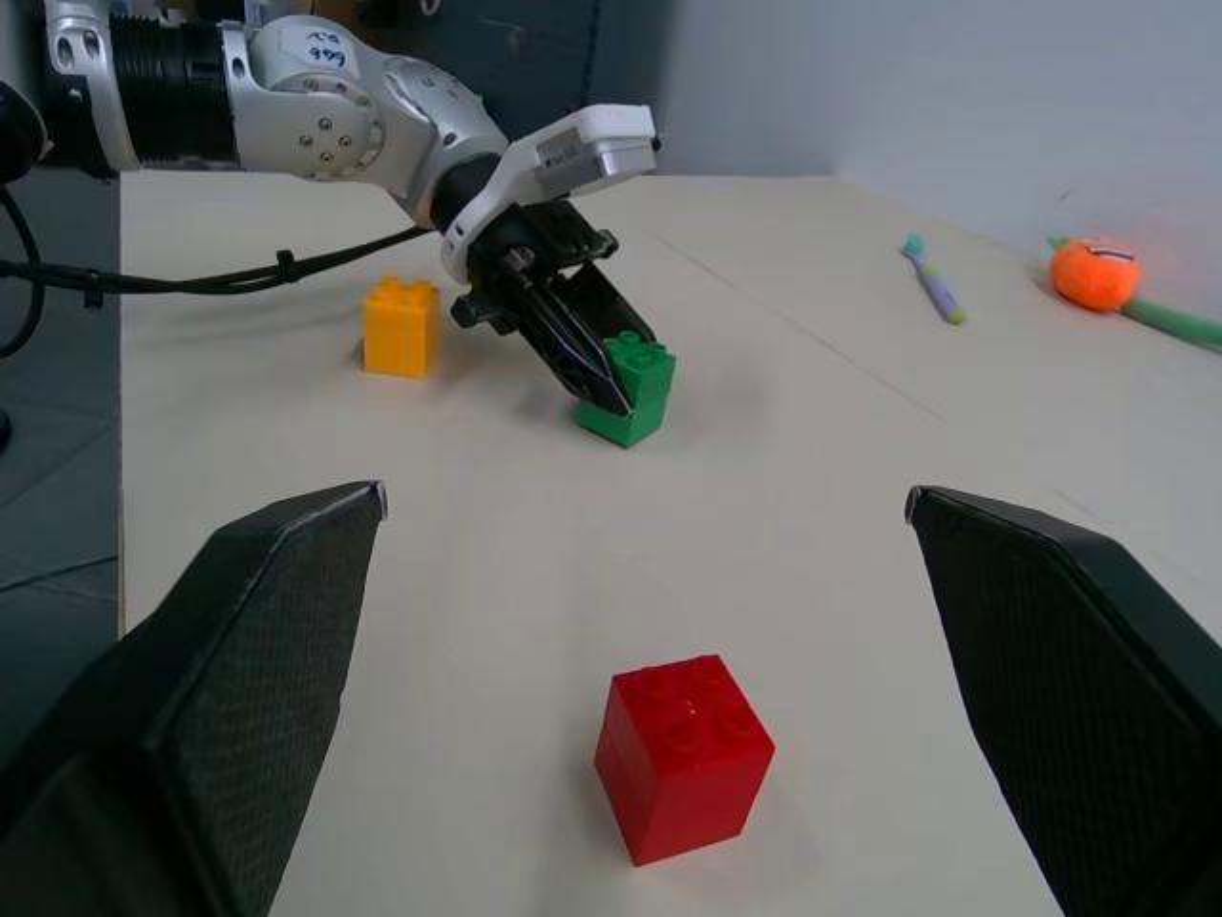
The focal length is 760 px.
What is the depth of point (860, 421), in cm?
39.7
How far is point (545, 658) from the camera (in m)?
0.23
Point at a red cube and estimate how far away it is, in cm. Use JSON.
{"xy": [682, 755], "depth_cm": 16.8}
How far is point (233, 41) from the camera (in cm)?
29.5
